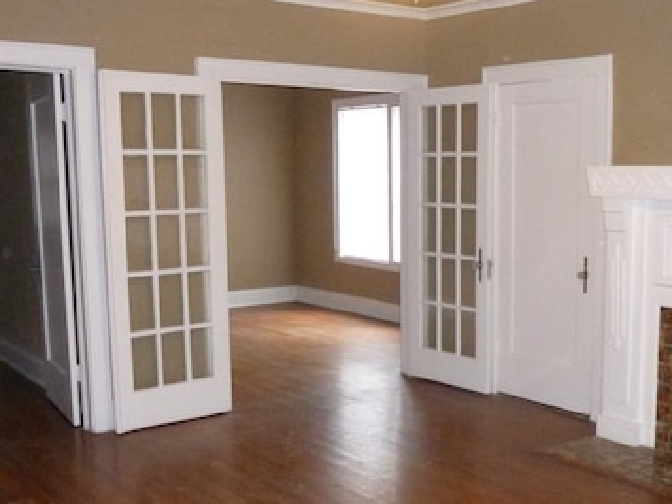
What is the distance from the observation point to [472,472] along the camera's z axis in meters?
4.44

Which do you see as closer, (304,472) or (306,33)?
(304,472)

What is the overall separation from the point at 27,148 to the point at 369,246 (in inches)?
161

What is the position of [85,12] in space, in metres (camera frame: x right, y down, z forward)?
(-1.36, -1.31, 5.12)

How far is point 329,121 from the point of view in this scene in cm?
984

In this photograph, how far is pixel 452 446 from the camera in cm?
489

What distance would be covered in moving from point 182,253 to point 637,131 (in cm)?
276

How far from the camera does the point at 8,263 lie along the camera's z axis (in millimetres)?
7063

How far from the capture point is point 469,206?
240 inches

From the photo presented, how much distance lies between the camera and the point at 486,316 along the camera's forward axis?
599 cm

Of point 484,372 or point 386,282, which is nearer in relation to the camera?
point 484,372

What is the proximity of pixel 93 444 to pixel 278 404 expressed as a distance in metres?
1.27

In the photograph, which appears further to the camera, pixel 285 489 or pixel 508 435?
pixel 508 435

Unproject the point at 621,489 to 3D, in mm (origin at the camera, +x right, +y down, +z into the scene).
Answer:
(1357, 1129, 4112)

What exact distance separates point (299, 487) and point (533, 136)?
2737 mm

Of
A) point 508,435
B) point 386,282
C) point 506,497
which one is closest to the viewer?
point 506,497

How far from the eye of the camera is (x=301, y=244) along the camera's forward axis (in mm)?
10438

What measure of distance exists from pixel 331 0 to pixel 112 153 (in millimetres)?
1832

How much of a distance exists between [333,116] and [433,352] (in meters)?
4.03

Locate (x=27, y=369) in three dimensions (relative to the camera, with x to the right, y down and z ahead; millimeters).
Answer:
(-2255, 866, 6735)

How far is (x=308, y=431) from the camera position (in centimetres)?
525

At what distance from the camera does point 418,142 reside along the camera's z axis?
6.40m

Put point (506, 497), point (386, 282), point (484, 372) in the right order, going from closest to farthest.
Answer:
point (506, 497) → point (484, 372) → point (386, 282)
